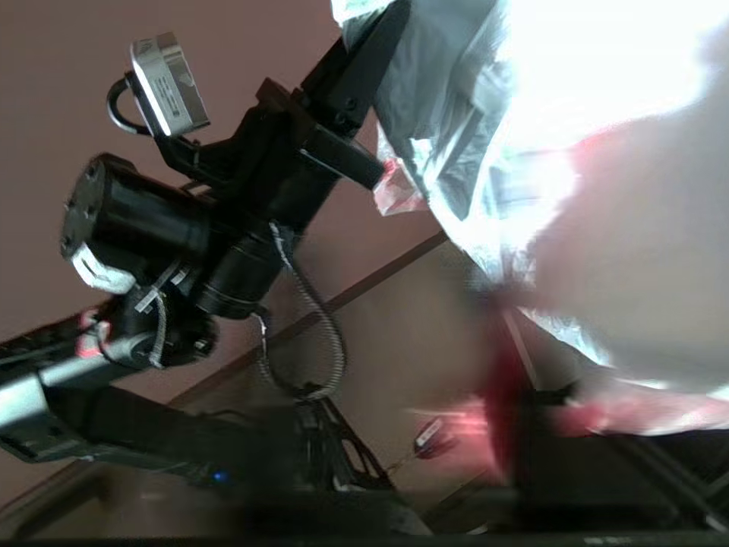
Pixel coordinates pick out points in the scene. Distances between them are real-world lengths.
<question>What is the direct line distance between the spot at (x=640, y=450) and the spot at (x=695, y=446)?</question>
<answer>It comes to 2.1 inches.</answer>
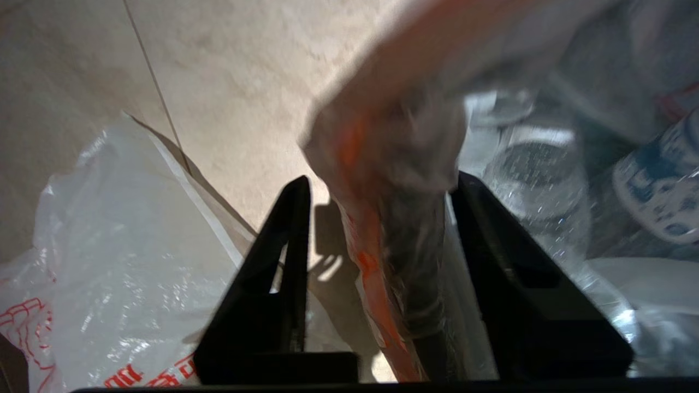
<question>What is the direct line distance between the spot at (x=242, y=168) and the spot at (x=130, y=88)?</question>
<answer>It comes to 6.6 inches.</answer>
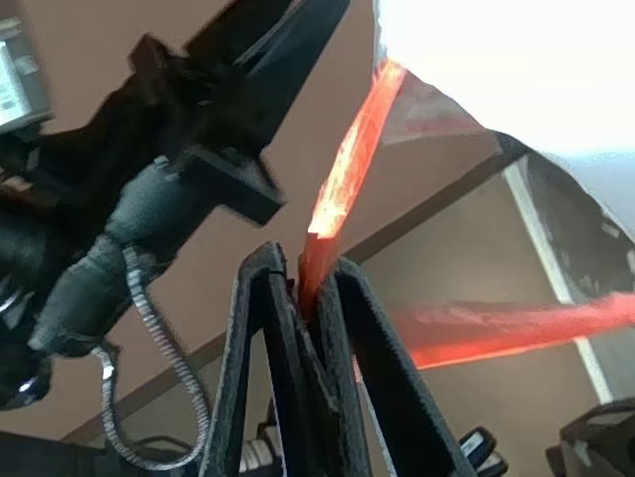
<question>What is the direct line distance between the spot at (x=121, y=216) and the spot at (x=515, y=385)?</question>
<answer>It comes to 36.8 inches.</answer>
